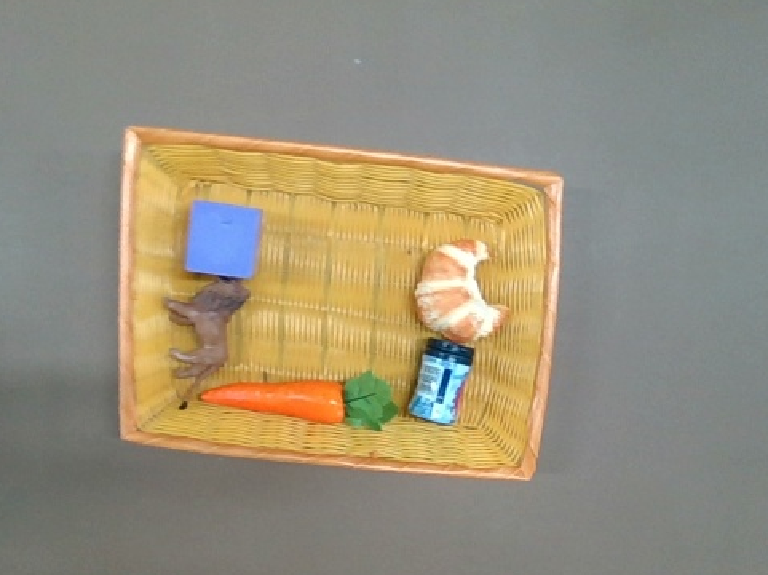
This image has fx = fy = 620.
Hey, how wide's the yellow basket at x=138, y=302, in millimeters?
Approx. 396 mm

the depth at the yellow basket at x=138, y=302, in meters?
Approx. 0.562 m

